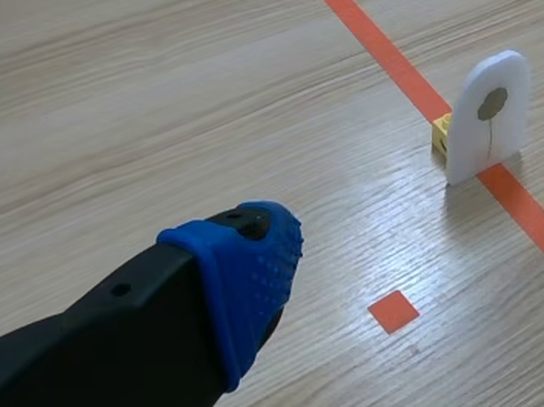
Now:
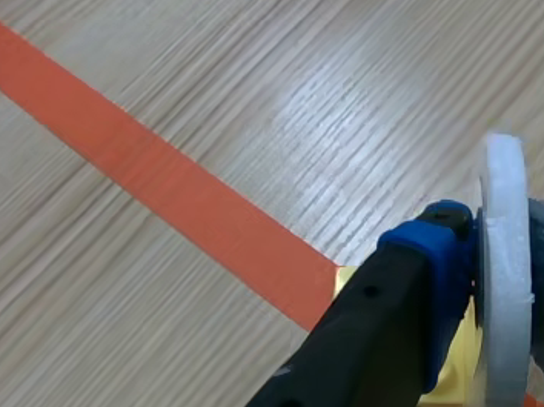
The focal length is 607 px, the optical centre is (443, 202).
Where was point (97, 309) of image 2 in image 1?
[355, 101]
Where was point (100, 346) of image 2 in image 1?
[353, 114]
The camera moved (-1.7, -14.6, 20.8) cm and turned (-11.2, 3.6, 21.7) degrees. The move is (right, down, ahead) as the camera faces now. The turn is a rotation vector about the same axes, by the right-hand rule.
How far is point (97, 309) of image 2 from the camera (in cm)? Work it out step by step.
Match in image 1: (355, 101)
Lens distortion: small
Corrected for the turn = (355, 101) rotated by (11.2, -3.6, -21.7) degrees = (255, 25)
Disparity in y = 25 - 309 = -284 px
Pixels from centre = 25 - 202 = -177 px
Depth = (focal length * move down - pixels from centre * move ahead) / disparity = (607 * (-14.6) - (-177) * 20.8) / (-284) = (-8862.2 - (-3681.6)) / (-284) = -5180.6 / (-284) = 18.2 cm
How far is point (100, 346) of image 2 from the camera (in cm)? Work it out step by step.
Match in image 1: (353, 114)
Lens distortion: small
Corrected for the turn = (353, 114) rotated by (11.2, -3.6, -21.7) degrees = (259, 39)
Disparity in y = 39 - 346 = -307 px
Pixels from centre = 39 - 202 = -163 px
Depth = (focal length * move down - pixels from centre * move ahead) / disparity = (607 * (-14.6) - (-163) * 20.8) / (-307) = (-8862.2 - (-3390.4)) / (-307) = -5471.8 / (-307) = 17.8 cm
